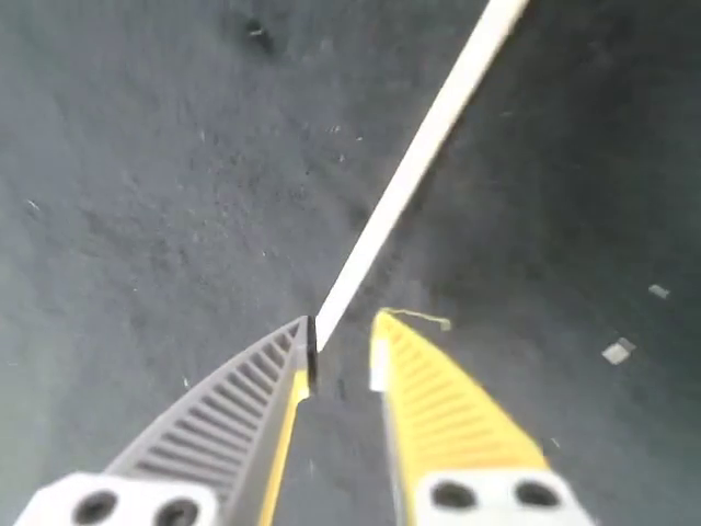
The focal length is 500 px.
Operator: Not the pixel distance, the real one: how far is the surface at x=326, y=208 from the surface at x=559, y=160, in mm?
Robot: Approximately 70 millimetres.
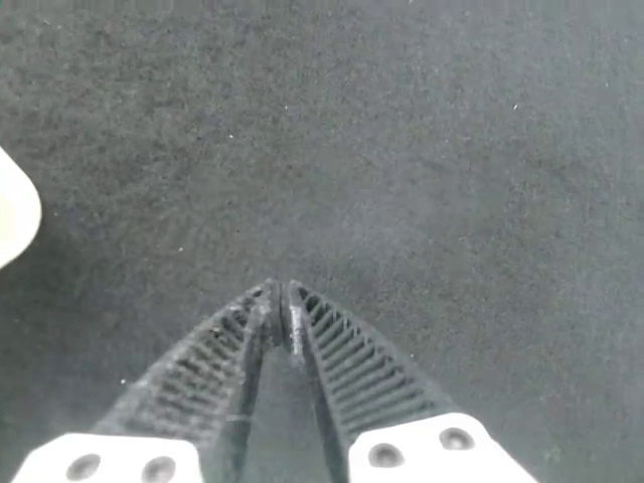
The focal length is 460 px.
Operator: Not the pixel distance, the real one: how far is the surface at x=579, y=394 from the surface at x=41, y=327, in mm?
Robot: Approximately 189 millimetres.
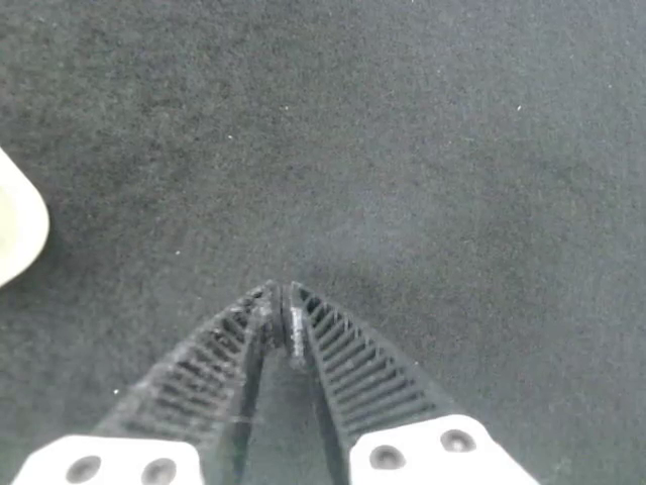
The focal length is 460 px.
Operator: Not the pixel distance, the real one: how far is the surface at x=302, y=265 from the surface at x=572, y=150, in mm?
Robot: Approximately 121 millimetres.
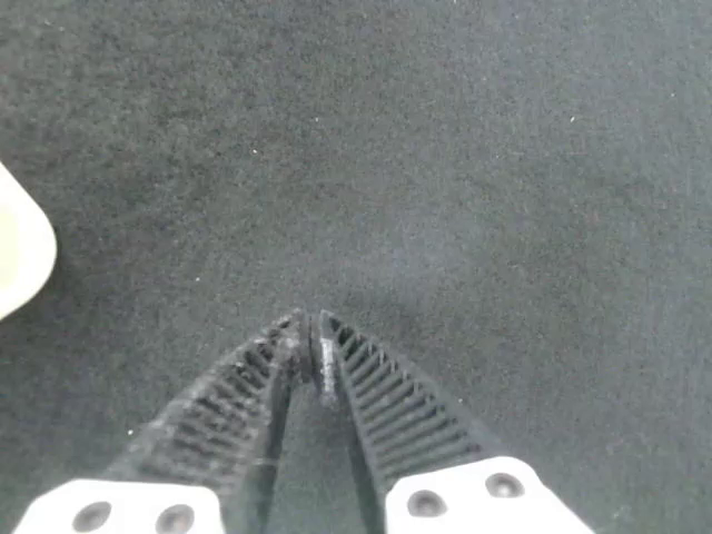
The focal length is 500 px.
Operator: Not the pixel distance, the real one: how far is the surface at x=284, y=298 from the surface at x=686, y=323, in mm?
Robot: Approximately 141 millimetres.
